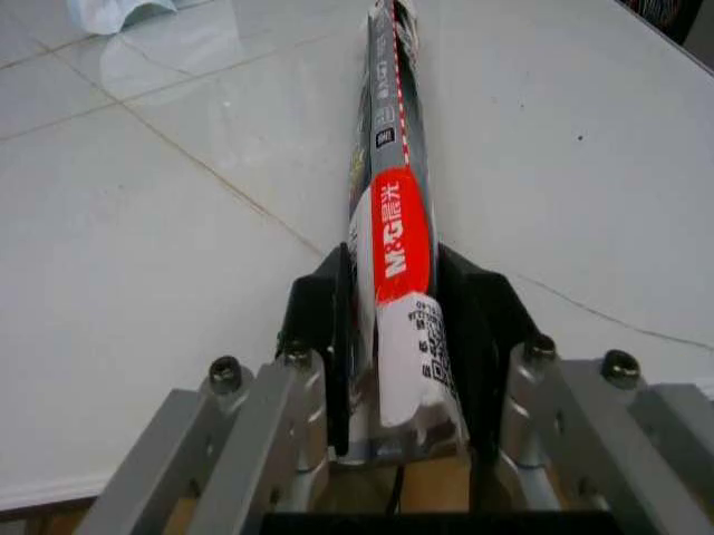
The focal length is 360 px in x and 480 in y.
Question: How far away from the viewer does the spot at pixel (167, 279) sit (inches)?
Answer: The depth is 6.0in.

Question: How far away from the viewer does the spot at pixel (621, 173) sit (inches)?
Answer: The depth is 6.3in.

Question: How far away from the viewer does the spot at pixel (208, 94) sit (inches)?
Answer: The depth is 9.2in.

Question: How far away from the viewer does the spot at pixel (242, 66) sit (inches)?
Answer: The depth is 9.9in.

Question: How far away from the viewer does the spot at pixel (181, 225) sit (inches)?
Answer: The depth is 6.7in.

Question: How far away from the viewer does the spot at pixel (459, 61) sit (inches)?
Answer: The depth is 8.9in.

